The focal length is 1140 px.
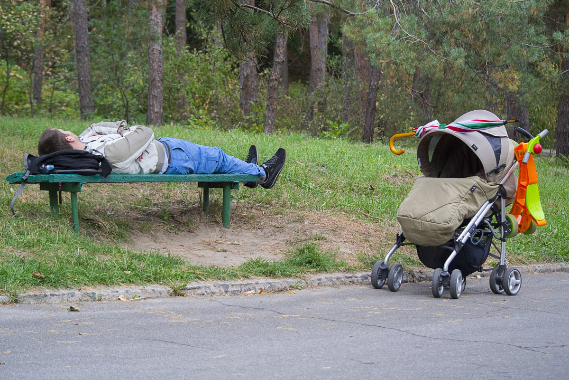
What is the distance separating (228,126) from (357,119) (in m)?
5.83

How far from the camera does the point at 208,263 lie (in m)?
11.8

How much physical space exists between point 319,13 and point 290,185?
413 inches

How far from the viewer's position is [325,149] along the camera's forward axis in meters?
24.1

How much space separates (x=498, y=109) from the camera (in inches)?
1435

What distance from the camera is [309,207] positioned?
53.9 feet

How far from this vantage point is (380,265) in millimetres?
11172

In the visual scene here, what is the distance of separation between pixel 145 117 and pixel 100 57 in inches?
262

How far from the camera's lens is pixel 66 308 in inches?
344

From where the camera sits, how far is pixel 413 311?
9461mm

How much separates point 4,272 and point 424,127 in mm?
4401

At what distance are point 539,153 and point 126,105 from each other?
29.0m

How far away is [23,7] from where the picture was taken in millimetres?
42344

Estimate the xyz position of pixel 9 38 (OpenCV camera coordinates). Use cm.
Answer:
(-1018, -559, 4212)

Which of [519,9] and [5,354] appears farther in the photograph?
[519,9]

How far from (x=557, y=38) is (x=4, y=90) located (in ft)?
77.5

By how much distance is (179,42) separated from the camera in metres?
48.3

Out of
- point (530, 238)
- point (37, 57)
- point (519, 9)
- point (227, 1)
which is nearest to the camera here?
point (227, 1)

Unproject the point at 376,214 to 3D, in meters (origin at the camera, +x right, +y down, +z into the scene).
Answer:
(1.32, 0.35, 16.42)

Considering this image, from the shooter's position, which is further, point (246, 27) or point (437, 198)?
point (246, 27)

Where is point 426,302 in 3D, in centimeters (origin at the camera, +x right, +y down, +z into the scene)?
(128, 101, 1027)

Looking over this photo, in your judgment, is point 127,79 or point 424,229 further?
point 127,79

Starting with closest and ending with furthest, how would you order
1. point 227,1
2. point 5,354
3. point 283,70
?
point 5,354
point 227,1
point 283,70
